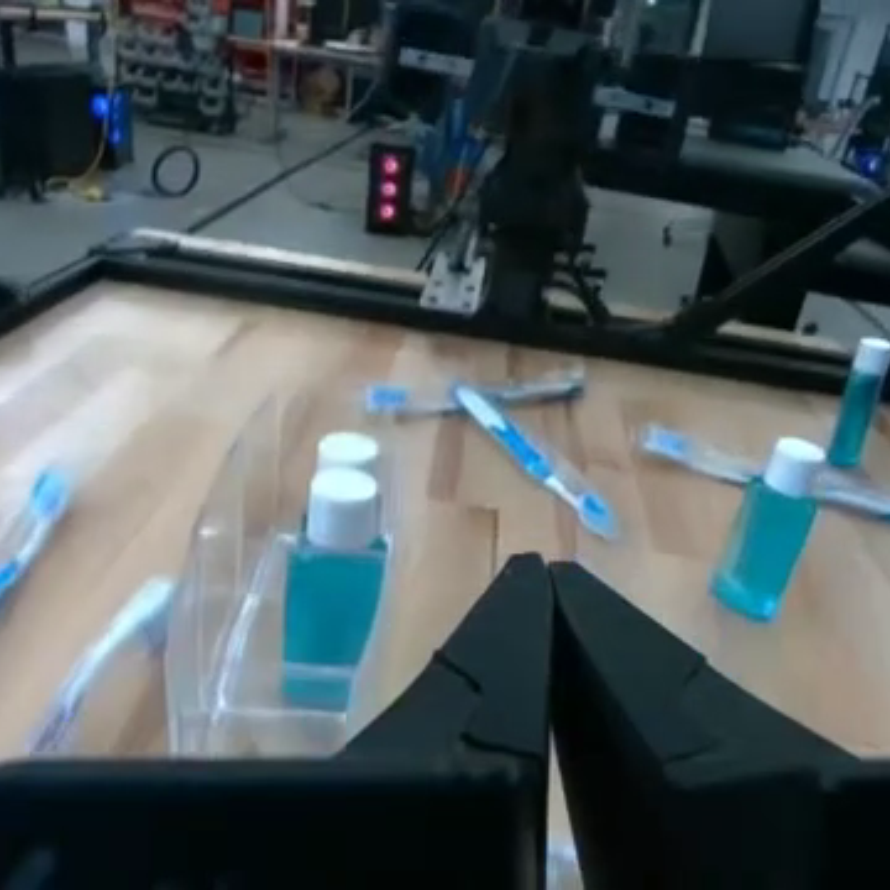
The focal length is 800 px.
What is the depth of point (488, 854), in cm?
3.7
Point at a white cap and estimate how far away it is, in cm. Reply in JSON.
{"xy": [797, 461], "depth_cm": 37.5}
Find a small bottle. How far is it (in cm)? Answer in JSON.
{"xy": [775, 517], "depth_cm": 39.0}
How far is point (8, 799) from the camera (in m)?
0.036
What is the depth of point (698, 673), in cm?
7.3
